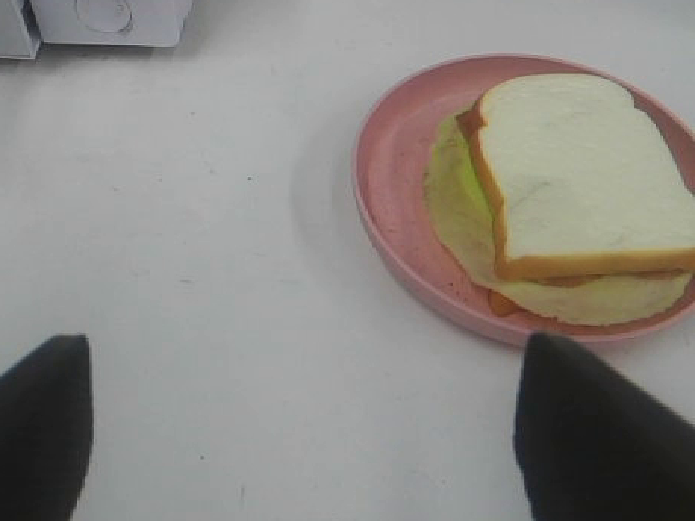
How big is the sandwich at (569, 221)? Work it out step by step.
Actual size: about 14.7 cm
Opposite edges: (494, 88), (626, 320)
Size in the image = sqrt((626 - 494)^2 + (320 - 88)^2) = 267 px
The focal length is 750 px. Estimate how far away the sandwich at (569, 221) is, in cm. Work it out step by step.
Distance from the camera = focal length * actual size / size in the image = 750 * 14.7 / 267 = 41.3 cm
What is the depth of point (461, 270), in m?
0.410
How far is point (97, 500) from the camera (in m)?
0.343
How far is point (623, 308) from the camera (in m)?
0.385
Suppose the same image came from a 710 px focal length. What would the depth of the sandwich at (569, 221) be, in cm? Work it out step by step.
Distance from the camera = focal length * actual size / size in the image = 710 * 14.7 / 267 = 39.1 cm
